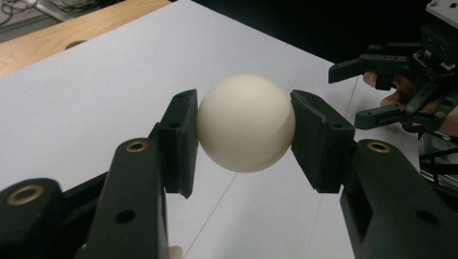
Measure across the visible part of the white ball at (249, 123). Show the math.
Real size: about 4.3 cm
Endpoints: (197, 123), (294, 123)
Apparent size = 294 - 197 = 97 px
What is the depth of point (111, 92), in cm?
29.9
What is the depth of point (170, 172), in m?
0.085
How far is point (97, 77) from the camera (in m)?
0.313
